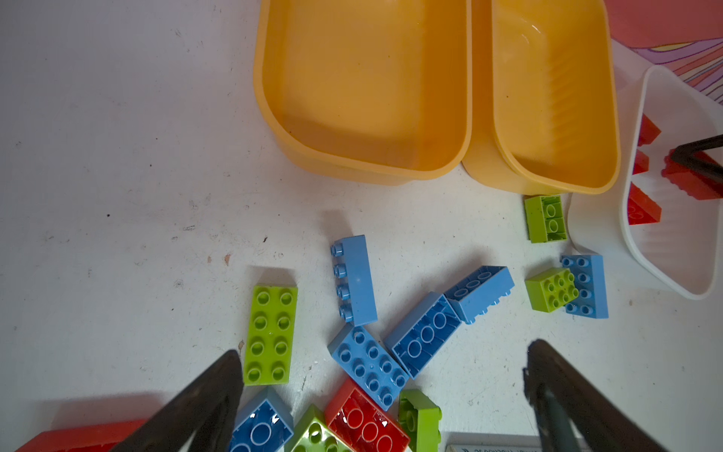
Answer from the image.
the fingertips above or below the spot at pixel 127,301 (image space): below
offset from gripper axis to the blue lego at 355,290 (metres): 0.005 left and 0.043 down
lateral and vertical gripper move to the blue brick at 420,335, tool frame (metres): 0.050 right and 0.089 down
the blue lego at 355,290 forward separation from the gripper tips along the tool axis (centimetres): 9.0
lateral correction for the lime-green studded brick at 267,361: left
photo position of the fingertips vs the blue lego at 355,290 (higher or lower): lower
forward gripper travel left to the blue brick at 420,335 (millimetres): 90
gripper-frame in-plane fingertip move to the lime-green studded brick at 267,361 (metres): 0.068 left and 0.077 down
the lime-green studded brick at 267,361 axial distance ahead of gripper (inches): 2.3
